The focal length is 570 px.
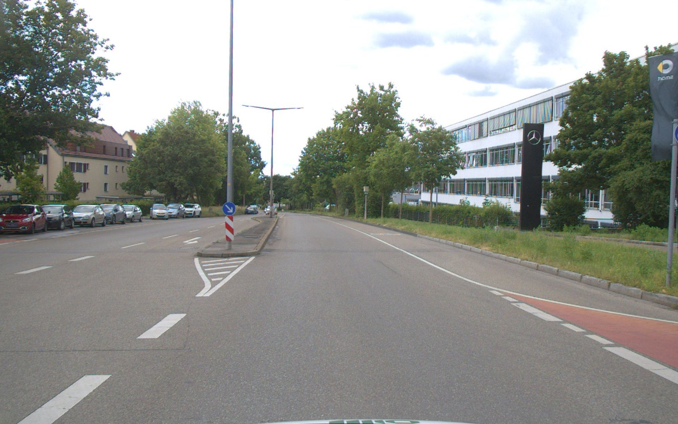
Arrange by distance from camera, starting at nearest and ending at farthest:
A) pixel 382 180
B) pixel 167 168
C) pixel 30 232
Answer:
pixel 30 232 → pixel 382 180 → pixel 167 168

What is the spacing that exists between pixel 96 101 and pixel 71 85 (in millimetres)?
1717

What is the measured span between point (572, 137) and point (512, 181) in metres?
34.2

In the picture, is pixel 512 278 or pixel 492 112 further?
pixel 492 112

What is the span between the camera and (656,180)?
87.4 ft

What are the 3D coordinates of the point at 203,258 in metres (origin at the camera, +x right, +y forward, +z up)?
(-4.22, 17.05, -1.43)

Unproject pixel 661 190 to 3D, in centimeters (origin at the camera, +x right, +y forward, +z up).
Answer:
(1458, 2626, 78)

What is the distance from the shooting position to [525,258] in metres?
15.3

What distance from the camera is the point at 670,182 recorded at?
2647 cm

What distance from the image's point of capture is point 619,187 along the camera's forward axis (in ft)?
91.5

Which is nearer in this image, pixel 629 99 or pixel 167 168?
pixel 629 99

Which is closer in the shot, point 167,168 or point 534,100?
point 534,100

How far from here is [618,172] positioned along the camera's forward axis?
2838cm

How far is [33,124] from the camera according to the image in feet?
100

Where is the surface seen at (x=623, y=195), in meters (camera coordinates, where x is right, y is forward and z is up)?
(13.69, 27.99, 0.61)

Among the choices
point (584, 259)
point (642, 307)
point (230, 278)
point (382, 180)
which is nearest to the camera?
point (642, 307)

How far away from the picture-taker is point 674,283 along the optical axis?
382 inches

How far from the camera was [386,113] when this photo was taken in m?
55.3

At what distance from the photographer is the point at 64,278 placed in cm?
1214

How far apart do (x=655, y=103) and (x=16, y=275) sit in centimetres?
2342

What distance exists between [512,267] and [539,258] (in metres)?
0.73

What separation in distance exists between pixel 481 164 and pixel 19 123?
191 ft

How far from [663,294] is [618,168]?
20.8 meters
